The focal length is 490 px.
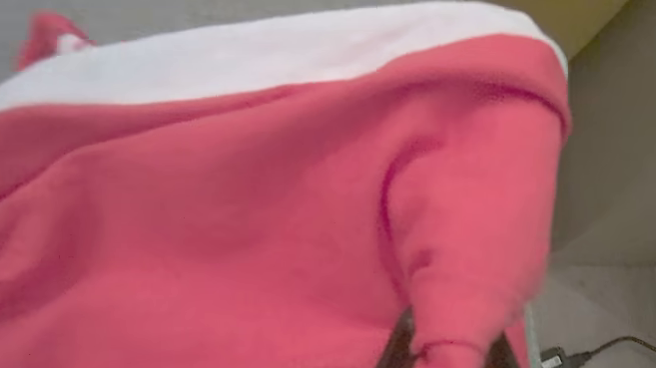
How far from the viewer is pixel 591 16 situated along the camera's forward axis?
44.1 cm

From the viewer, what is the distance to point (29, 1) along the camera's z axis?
0.790 ft

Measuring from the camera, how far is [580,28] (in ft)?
1.489

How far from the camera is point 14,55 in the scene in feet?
0.741
